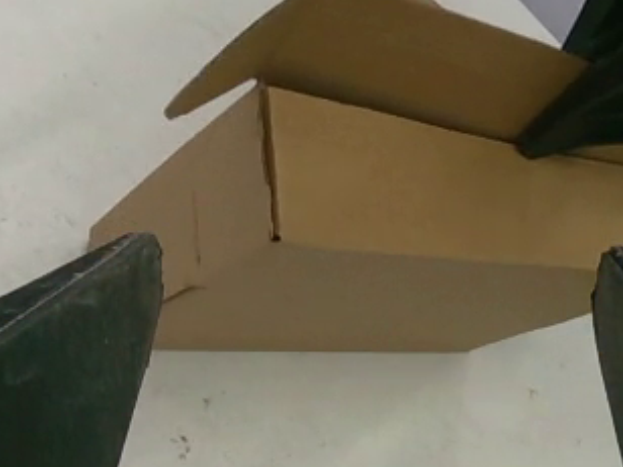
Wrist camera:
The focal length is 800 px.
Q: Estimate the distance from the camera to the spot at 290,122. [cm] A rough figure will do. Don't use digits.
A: Thirty centimetres
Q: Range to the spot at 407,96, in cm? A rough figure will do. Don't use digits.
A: Thirty-two centimetres
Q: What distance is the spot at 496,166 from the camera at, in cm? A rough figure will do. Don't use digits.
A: Thirty-five centimetres
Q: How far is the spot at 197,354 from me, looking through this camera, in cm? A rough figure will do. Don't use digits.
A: Forty-four centimetres
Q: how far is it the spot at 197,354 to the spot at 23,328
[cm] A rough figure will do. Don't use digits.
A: Thirty-four centimetres
